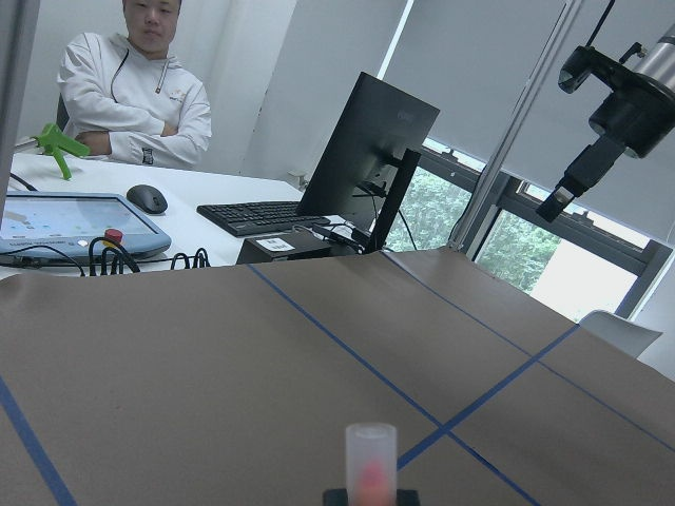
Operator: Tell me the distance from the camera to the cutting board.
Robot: No cutting board in view, so I can't say.
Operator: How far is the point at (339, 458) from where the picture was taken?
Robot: 484 mm
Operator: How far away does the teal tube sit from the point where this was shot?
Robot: I don't see a teal tube.
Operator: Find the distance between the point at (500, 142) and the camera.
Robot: 1321 mm
